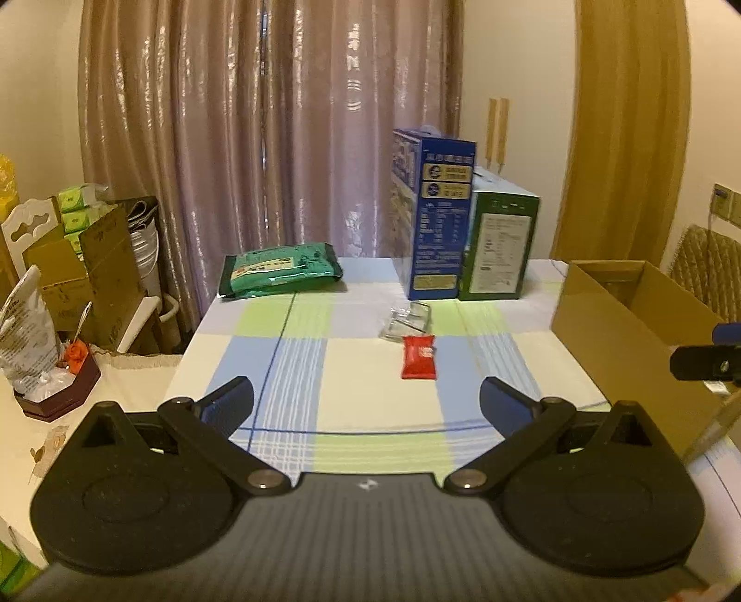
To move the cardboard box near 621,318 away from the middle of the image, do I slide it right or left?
Right.

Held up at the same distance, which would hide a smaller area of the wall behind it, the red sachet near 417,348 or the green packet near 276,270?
The red sachet.

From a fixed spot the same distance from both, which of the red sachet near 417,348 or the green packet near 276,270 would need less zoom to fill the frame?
The green packet.

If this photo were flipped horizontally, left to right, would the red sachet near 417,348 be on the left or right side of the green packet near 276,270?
Left.

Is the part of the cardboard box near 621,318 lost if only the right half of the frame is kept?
No.

